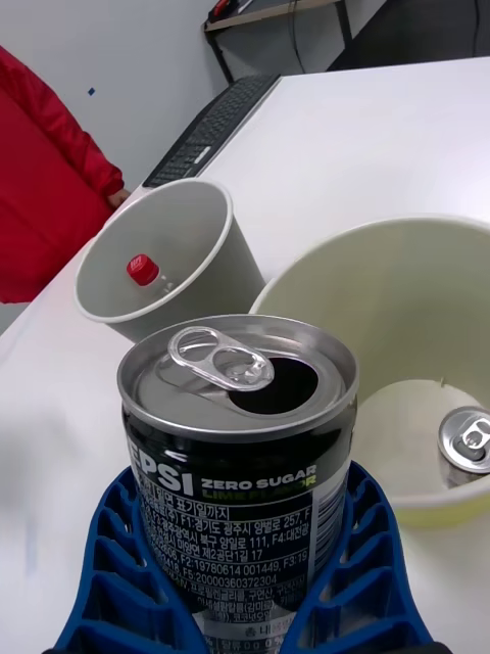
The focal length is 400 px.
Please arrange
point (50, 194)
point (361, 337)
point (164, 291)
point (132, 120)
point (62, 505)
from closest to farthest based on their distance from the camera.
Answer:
point (361, 337), point (164, 291), point (62, 505), point (50, 194), point (132, 120)

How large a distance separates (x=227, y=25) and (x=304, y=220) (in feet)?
5.458

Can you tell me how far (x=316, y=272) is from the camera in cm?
33.3

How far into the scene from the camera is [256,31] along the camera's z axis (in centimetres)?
202.9

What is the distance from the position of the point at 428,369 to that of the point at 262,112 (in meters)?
0.806

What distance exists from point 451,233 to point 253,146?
71.9 cm

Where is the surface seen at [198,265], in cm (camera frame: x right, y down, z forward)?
(-5.8, -8.9, 55.4)

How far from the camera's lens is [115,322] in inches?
15.29

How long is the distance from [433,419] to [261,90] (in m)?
0.943

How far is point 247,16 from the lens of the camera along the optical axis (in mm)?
1761

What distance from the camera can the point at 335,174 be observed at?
723mm

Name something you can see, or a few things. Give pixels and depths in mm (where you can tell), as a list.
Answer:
- can (240, 450)
- gray bin (194, 224): 518 mm
- green bin (378, 296): 358 mm

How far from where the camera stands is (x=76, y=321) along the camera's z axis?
32.97 inches

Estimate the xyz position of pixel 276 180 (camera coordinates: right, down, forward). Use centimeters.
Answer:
(7.0, -29.6, 79.3)

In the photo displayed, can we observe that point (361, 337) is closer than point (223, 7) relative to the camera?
Yes

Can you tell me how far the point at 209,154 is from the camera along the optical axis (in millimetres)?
961

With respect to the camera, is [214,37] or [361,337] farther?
[214,37]

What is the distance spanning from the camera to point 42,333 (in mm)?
867
